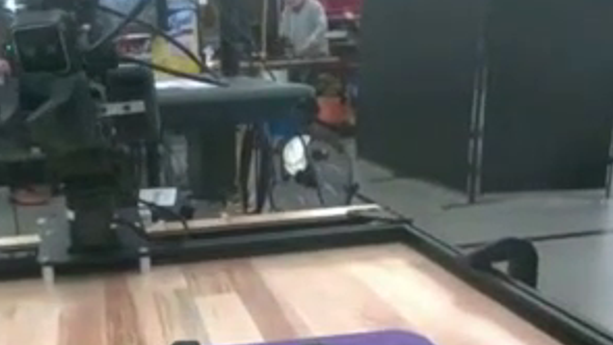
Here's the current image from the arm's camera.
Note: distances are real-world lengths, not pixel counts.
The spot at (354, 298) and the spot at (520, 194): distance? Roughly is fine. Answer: 13 feet
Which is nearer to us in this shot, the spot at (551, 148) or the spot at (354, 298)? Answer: The spot at (354, 298)
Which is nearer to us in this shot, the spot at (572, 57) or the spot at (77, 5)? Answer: The spot at (77, 5)
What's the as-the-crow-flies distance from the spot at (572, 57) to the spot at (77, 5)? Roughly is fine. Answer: 14 feet
